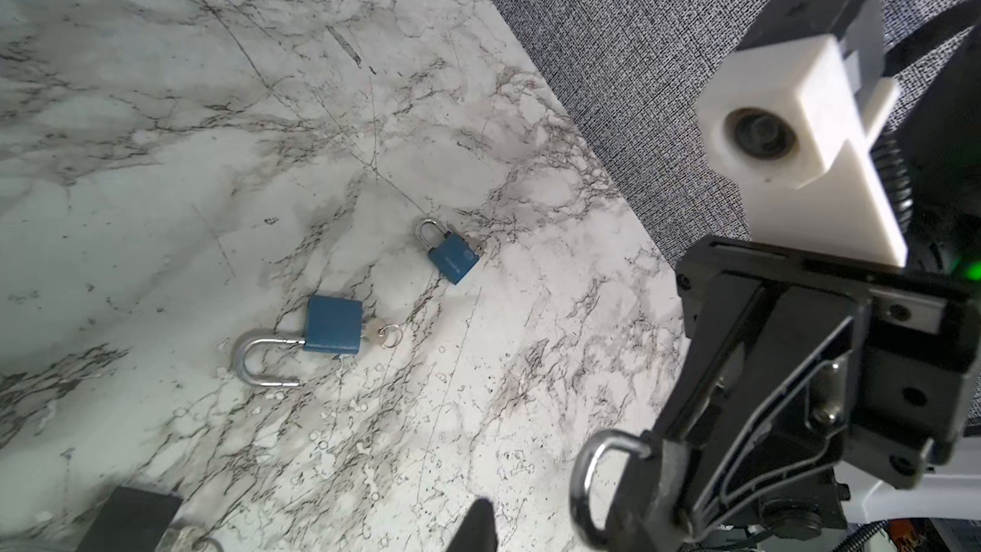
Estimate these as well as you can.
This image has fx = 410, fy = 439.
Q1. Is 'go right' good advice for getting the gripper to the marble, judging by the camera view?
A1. no

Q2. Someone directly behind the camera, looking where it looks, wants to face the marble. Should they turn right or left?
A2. left

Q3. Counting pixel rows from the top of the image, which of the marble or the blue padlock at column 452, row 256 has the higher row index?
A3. the blue padlock

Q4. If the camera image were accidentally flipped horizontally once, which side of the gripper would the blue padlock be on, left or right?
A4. right

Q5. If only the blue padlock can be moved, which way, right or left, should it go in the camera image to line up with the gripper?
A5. right

